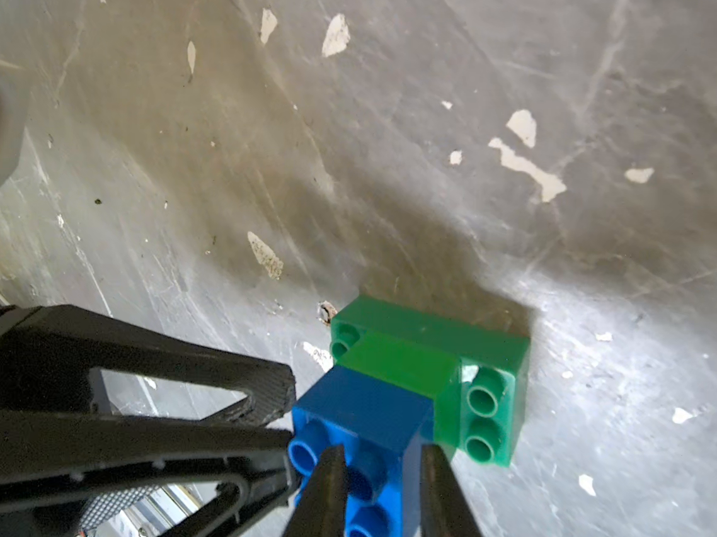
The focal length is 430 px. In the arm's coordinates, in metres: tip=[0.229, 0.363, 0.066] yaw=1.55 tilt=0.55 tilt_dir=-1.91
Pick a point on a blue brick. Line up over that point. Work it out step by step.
Blue brick: at (355, 412)
Spot straight below the gripper: (378, 469)
Error right in the picture ≈ -0.009 m
Error up in the picture ≈ 0.007 m
Picture right, in the arm's axes = (cos(yaw), sin(yaw)) = (cos(1.55), sin(1.55)) = (0.021, 1.000)
Picture up, in the arm's axes = (-sin(yaw), cos(yaw)) = (-1.000, 0.021)
Move = error right × picture right + error up × picture up = -0.009 × (0.021, 1.000) + 0.007 × (-1.000, 0.021) = (-0.007, -0.009) m
Goal = tip + move = (0.229, 0.363) + (-0.007, -0.009) = (0.222, 0.354) m
Distance to move = √((-0.007)² + (-0.009)²) = 0.011 m
Already lined up (within 0.02 m)? 0.011 < 0.02, so yes
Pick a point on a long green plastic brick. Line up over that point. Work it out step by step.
Long green plastic brick: at (494, 354)
Spot straight below the gripper: (378, 469)
Error right in the picture ≈ 0.013 m
Error up in the picture ≈ 0.007 m
Picture right, in the arm's axes = (cos(yaw), sin(yaw)) = (cos(1.55), sin(1.55)) = (0.021, 1.000)
Picture up, in the arm's axes = (-sin(yaw), cos(yaw)) = (-1.000, 0.021)
Move = error right × picture right + error up × picture up = 0.013 × (0.021, 1.000) + 0.007 × (-1.000, 0.021) = (-0.007, 0.013) m
Goal = tip + move = (0.229, 0.363) + (-0.007, 0.013) = (0.222, 0.376) m
Distance to move = √((-0.007)² + 0.013²) = 0.015 m
Already lined up (within 0.02 m)? 0.015 < 0.02, so yes
